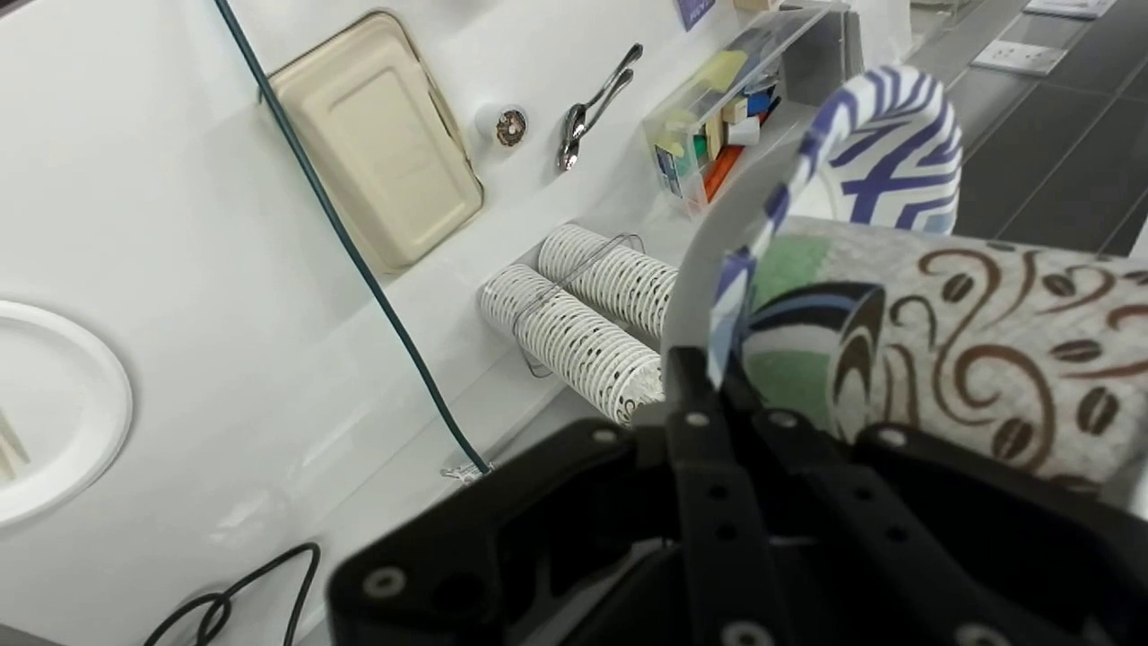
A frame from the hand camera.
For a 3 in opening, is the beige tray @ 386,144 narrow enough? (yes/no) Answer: no
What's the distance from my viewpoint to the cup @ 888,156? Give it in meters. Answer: about 0.212 m
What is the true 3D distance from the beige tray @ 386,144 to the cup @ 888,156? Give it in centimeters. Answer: about 50.4 cm
